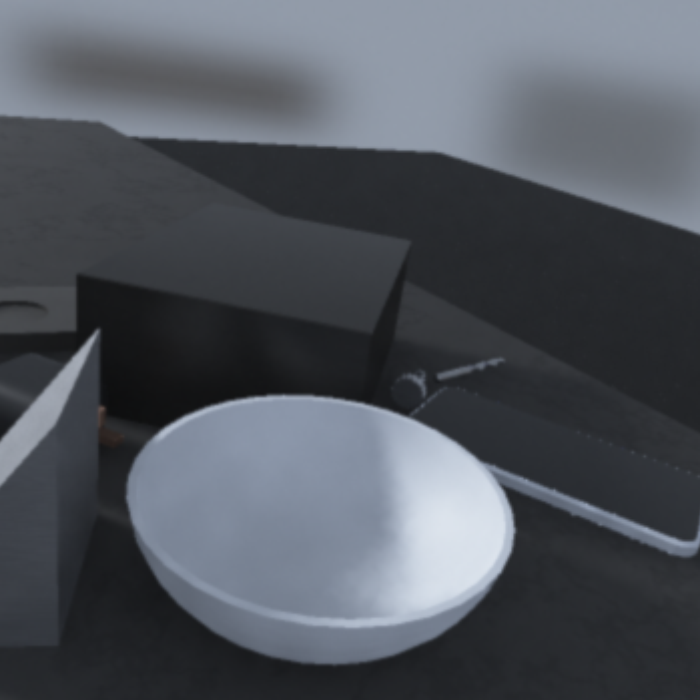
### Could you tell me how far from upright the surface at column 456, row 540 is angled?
37 degrees

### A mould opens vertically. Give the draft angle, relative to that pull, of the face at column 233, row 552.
85 degrees

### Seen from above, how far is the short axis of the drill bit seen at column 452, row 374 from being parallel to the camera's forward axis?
41 degrees

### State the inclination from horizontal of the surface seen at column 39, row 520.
90 degrees

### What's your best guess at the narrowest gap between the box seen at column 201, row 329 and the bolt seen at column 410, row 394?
0.9 cm

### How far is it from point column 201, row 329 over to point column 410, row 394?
13.3 cm

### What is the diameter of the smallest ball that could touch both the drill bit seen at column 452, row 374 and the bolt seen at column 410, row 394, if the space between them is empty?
1.8 cm

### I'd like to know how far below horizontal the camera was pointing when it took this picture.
23 degrees

